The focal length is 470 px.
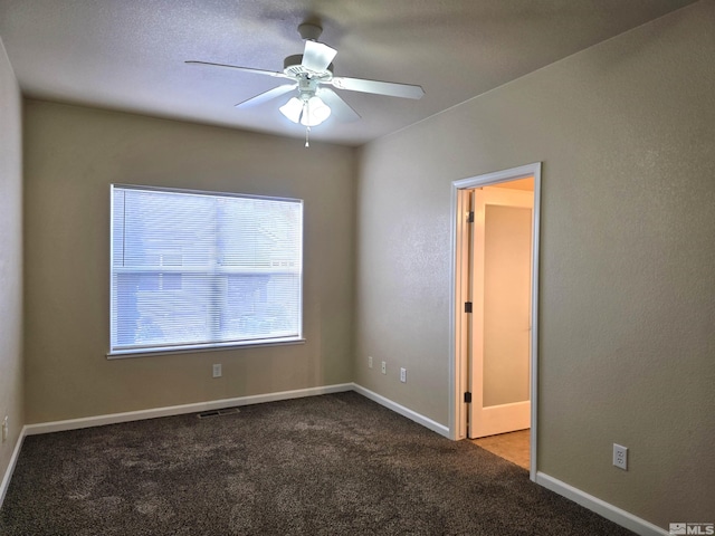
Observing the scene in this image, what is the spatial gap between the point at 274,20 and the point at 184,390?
325 centimetres

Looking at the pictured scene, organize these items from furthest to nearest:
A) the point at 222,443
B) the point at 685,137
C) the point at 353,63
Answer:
the point at 222,443 → the point at 353,63 → the point at 685,137

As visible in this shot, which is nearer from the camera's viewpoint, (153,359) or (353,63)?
(353,63)

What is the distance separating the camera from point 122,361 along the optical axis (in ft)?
13.1

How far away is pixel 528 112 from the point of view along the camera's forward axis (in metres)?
3.04

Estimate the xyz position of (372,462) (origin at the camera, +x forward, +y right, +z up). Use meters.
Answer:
(3.22, 0.10, -1.35)

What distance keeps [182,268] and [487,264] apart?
270cm

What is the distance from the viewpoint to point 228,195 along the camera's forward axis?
14.5 ft

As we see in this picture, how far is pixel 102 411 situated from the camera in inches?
155

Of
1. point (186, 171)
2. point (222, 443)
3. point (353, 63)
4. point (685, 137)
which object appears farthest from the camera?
point (186, 171)

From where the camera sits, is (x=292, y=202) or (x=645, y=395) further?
(x=292, y=202)

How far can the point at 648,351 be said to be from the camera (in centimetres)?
237

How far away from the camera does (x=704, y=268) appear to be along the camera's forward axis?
7.07 feet

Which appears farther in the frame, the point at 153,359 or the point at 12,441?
the point at 153,359

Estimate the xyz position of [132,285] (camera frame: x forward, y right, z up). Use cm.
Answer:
(405, -196, -15)

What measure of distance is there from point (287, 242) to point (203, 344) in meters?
1.28

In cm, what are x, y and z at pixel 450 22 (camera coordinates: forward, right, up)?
(238, 48, 125)

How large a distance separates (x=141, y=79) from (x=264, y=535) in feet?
9.72

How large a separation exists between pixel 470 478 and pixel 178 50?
3200 millimetres

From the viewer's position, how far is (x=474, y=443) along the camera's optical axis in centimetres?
363

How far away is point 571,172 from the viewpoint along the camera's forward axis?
2.77m

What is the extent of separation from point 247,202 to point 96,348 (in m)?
1.84

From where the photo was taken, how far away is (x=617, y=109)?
2.52 meters
